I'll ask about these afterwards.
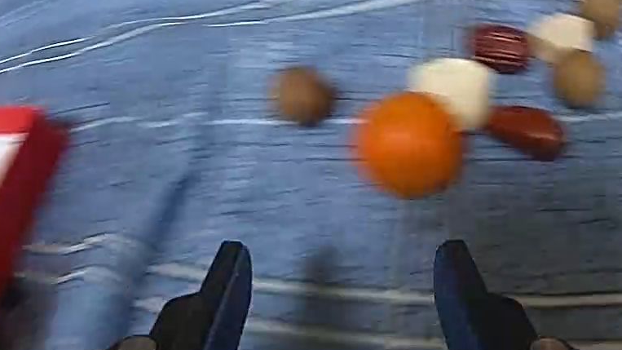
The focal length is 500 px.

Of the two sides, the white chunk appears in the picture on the right.
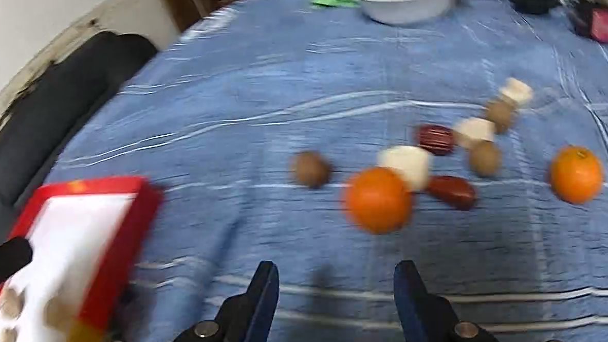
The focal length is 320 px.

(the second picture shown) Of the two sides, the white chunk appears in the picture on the right.
